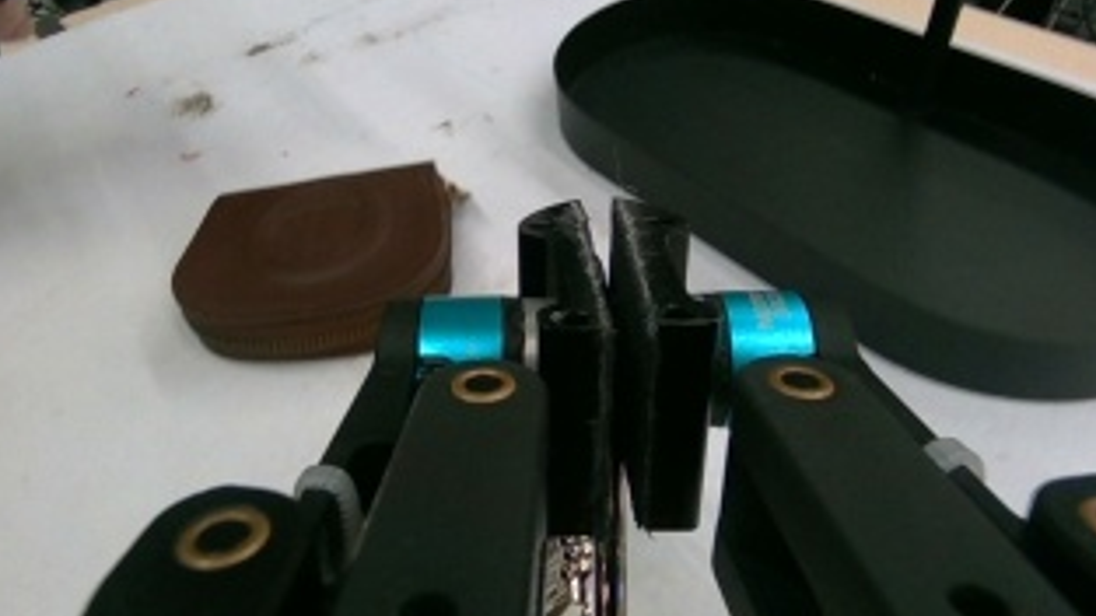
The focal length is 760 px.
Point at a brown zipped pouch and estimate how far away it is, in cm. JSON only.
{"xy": [320, 253], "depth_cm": 29.3}
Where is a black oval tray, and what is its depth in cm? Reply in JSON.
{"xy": [912, 334], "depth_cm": 25.1}
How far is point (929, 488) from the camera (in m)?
0.061
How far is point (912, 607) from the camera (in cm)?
4.9
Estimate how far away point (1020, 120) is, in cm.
33.1
